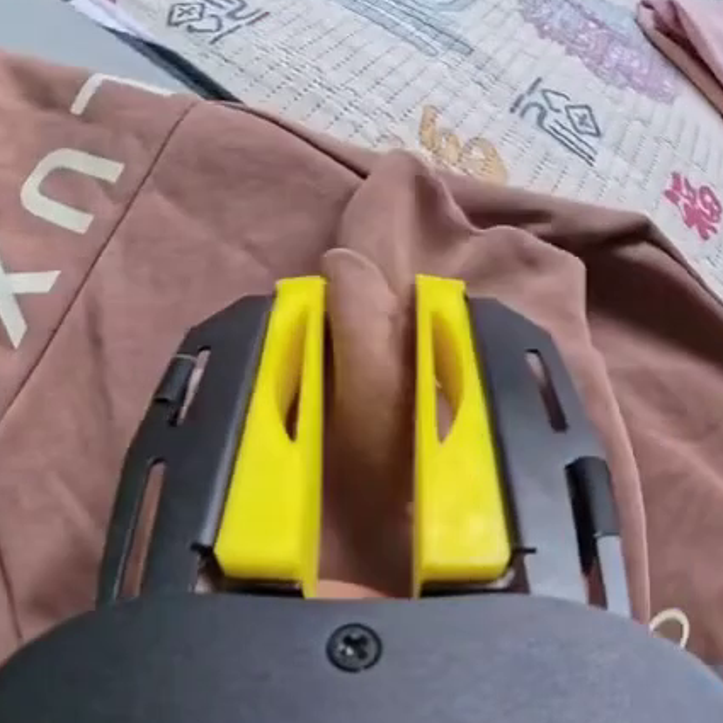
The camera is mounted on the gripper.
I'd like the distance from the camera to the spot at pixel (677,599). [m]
approx. 0.195 meters
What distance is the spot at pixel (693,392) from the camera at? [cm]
approx. 23.3 centimeters
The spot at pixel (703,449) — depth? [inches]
approx. 8.8 inches
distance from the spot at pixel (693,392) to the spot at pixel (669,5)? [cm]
approx. 41.7 centimeters
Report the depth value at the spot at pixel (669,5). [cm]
approx. 33.9 centimeters
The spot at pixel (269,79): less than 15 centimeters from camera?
no
